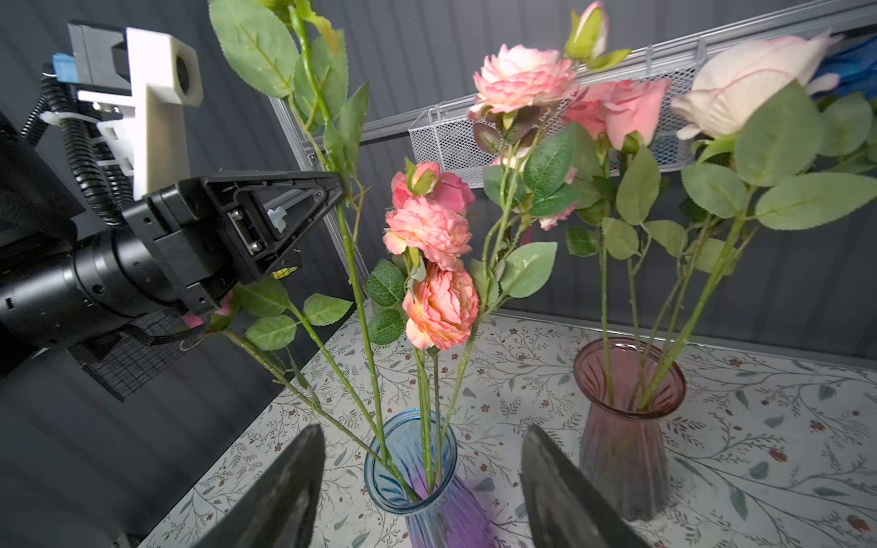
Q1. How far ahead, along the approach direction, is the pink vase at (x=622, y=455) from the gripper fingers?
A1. I'd say 15.5cm.

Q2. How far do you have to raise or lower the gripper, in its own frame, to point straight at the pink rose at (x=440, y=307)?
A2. It's 5.3cm down.

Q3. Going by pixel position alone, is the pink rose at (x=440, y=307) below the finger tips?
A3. No.

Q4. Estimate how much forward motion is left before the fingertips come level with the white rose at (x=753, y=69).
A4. Still 18.0cm.

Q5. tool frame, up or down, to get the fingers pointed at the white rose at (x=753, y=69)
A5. Move up.

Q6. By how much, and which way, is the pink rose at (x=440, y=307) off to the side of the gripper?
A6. That's 1.7cm to the right.

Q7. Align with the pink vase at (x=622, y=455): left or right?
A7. right

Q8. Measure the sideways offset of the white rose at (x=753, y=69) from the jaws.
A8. Best guess: 23.0cm to the right.

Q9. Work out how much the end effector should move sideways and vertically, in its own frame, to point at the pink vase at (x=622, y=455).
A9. It's 22.9cm to the right and 24.6cm down.

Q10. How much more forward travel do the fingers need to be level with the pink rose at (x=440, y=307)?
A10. That'd be 14.9cm.

